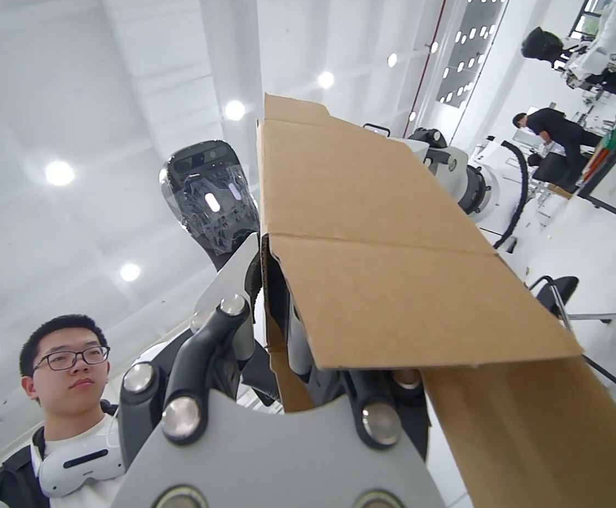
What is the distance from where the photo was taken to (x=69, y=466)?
41.4 cm

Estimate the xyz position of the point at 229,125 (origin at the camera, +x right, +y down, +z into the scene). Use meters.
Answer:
(-1.456, -2.286, 4.541)

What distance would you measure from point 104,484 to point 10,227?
4.993 m

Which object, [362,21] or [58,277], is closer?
[58,277]

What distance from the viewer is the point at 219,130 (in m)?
4.383

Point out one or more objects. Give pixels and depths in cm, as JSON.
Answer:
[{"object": "carton", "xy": [387, 267], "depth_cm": 9.6}]

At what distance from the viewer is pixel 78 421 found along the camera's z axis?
52.7cm

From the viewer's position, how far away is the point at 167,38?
3248 mm

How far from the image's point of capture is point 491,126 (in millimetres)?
6588

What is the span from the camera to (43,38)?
255.5 cm

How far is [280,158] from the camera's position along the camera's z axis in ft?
0.428

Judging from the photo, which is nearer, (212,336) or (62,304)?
(212,336)

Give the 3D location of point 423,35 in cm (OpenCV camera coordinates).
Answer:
(287.2, -541.0, 629.1)

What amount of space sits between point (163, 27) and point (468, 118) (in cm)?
719.7

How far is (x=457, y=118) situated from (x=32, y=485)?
901.4 centimetres

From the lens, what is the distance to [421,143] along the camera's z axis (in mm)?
241

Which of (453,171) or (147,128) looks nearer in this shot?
(453,171)

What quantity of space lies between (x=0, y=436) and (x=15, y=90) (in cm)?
718.9
